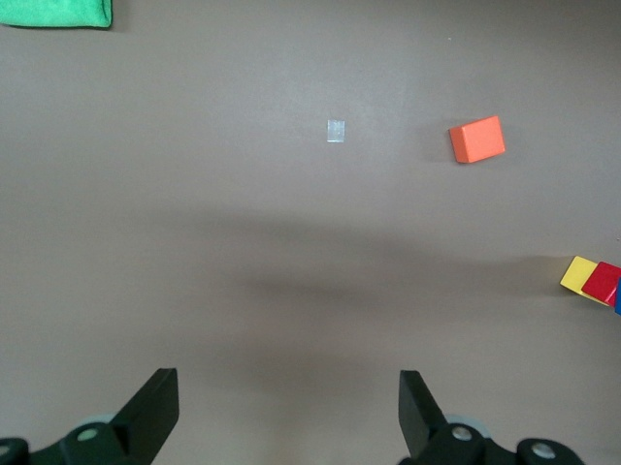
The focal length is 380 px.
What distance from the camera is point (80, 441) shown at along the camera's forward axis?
0.328 feet

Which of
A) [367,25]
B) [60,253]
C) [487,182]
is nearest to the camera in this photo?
[367,25]

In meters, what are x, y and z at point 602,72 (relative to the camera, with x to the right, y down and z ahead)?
(0.388, -0.222, 0.503)

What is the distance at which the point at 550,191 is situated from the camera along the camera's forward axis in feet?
1.782

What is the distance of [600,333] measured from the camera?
0.599 m

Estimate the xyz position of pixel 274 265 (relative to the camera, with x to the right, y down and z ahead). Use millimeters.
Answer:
(-61, 45, 580)

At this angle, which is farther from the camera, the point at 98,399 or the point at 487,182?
the point at 98,399

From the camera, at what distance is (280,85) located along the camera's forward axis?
20.31 inches

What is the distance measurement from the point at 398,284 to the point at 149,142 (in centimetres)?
42.5

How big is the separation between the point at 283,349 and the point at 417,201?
1.037ft

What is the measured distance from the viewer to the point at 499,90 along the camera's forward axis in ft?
1.676

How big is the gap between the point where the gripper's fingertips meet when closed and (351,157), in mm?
418

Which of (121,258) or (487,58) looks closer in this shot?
(487,58)

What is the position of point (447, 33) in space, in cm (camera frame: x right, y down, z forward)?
(17.8, -27.0, 49.5)

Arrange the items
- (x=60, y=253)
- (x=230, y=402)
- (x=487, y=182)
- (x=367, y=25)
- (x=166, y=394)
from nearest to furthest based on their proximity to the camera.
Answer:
1. (x=166, y=394)
2. (x=367, y=25)
3. (x=487, y=182)
4. (x=60, y=253)
5. (x=230, y=402)

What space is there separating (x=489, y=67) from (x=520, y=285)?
1.067 ft

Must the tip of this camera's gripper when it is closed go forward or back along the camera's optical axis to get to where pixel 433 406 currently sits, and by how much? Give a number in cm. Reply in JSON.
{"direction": "back", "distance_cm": 4.4}

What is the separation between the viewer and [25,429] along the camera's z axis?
2.184 feet

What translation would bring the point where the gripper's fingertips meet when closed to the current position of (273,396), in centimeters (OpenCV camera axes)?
(-5.8, 21.0, 47.2)

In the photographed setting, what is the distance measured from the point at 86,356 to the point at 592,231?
82.7 centimetres

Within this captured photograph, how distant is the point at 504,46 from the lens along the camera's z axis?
1.632 feet

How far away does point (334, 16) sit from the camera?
0.493 m

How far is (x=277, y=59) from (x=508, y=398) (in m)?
0.650

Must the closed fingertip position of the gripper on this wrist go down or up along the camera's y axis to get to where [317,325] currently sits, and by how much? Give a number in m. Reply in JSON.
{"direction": "down", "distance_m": 0.079}

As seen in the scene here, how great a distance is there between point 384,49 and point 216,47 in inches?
8.91

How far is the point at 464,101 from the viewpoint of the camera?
0.515 metres

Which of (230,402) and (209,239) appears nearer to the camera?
(209,239)
